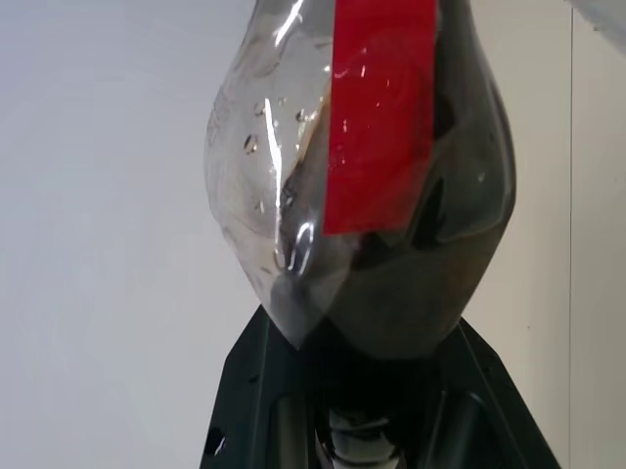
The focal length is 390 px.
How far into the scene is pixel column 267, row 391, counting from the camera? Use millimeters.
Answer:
61mm
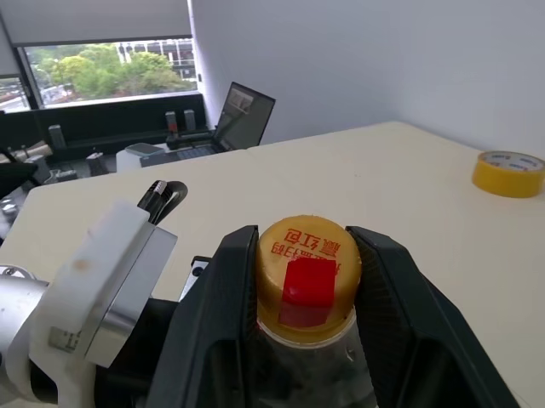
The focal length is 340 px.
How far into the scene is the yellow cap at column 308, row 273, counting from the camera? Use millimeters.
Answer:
78mm
